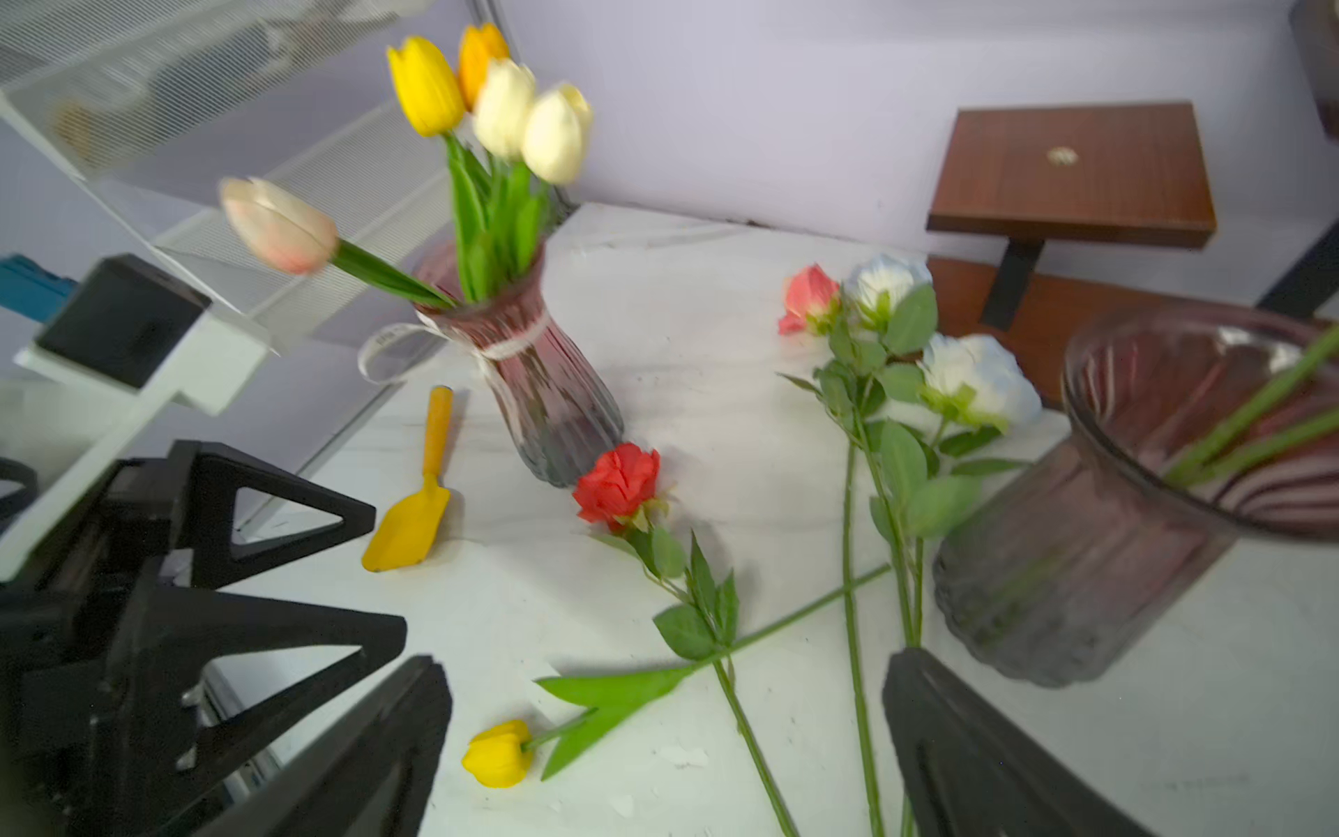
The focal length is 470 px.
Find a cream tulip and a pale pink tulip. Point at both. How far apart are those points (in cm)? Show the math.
Cream tulip: at (560, 114), depth ≈ 23.3 cm
Pale pink tulip: at (286, 231), depth ≈ 22.7 cm
Offset across the image ≈ 14.3 cm
Depth offset = 23.3 − 22.7 = 0.6 cm
Distance = √(offset across the image² + depth offset²) = √(14.3² + 0.6²) = 14.3 cm
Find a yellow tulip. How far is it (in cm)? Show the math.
Pixel: (420, 71)
Edge pixels: (400, 99), (452, 73)
Apparent span = √((452 − 400)² + (99 − 73)²) = 58 px
Physical span ≈ 3.3 cm
Distance = focal length × physical span / apparent span = 470 × 3.3 / 58 = 26.7 cm
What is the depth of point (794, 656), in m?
0.34
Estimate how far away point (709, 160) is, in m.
0.62
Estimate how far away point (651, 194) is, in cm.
71.8
